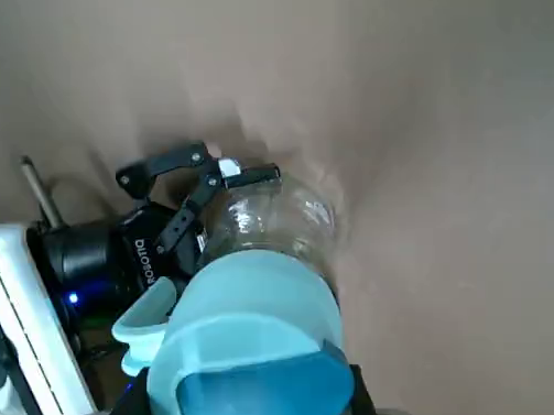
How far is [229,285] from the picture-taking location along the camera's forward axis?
5.28 inches

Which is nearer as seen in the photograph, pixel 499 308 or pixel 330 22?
pixel 330 22

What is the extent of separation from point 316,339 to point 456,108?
22.7 cm

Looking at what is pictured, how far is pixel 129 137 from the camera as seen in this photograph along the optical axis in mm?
317

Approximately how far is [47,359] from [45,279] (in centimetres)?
4.2

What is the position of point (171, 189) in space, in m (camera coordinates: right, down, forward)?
(-0.080, -0.013, 0.323)

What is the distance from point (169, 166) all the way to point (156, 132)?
0.054 meters

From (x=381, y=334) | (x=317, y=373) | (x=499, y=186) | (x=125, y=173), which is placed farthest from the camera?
(x=381, y=334)

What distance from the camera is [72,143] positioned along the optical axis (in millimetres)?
322

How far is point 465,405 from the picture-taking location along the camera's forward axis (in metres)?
0.339

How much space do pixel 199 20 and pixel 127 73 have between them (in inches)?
2.51

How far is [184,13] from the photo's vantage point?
293mm

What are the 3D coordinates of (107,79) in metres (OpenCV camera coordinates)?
(-0.121, -0.091, 0.309)

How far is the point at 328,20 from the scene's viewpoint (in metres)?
0.285

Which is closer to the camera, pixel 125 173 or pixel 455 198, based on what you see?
pixel 125 173

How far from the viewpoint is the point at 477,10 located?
0.275 m

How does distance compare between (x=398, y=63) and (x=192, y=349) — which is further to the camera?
(x=398, y=63)

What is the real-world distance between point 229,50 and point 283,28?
3.9 centimetres

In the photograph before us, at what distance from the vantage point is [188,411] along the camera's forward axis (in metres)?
0.123

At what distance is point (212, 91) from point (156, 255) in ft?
0.395

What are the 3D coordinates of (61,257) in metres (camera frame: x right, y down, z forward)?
(-0.133, 0.031, 0.260)

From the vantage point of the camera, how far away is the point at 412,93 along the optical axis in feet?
0.952

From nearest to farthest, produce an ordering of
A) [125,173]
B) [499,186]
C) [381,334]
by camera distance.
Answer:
[125,173] → [499,186] → [381,334]
